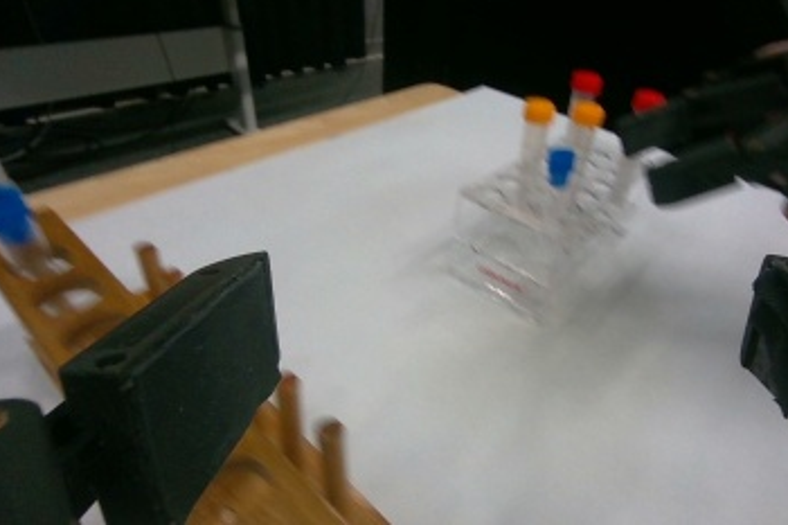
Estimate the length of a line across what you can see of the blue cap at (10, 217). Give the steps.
Real size ~ 2.2 cm
Edge pixels: (10, 185), (10, 242)
Apparent size = 242 - 185 = 57 px
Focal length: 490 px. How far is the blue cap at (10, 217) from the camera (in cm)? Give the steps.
Distance from the camera = focal length * real size / apparent size = 490 * 2.2 / 57 = 18.9 cm
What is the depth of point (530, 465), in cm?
25.2
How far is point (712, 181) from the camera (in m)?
0.233
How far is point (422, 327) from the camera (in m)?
0.322
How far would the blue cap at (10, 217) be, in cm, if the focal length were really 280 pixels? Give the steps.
Distance from the camera = focal length * real size / apparent size = 280 * 2.2 / 57 = 10.8 cm
